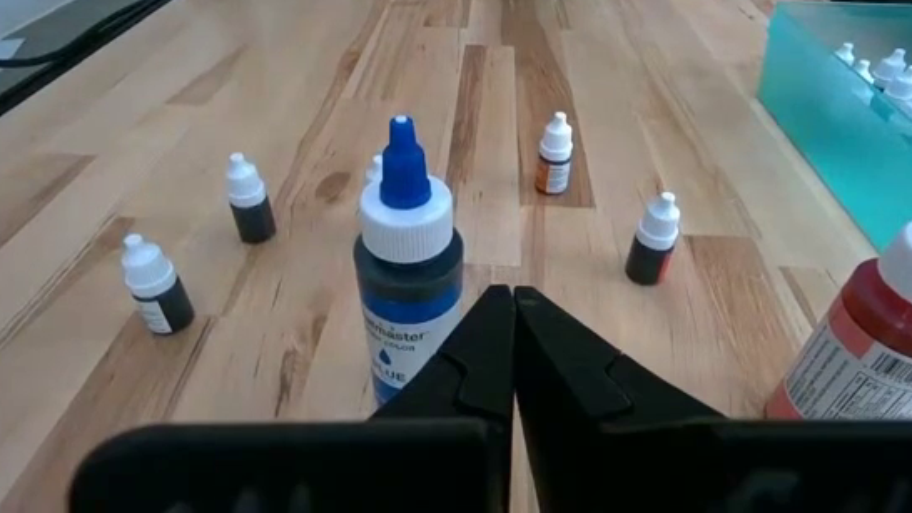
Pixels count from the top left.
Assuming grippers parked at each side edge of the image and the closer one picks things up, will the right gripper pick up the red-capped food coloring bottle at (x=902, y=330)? Yes.
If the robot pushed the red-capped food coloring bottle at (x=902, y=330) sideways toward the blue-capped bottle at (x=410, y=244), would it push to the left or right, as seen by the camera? Left.
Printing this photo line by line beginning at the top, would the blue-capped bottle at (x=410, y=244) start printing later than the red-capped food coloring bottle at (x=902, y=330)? No.
